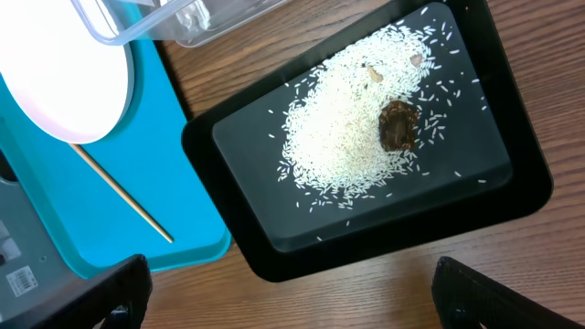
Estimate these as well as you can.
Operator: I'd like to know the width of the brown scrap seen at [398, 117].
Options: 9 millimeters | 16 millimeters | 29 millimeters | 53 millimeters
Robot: 29 millimeters
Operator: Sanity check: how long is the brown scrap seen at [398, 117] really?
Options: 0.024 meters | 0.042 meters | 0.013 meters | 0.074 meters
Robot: 0.042 meters
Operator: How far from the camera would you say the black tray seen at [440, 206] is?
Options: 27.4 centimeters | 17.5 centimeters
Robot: 27.4 centimeters
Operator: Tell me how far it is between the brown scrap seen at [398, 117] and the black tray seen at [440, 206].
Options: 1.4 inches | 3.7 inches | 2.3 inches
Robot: 3.7 inches
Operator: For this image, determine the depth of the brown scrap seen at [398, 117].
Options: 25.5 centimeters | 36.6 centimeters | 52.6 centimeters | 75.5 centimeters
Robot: 25.5 centimeters
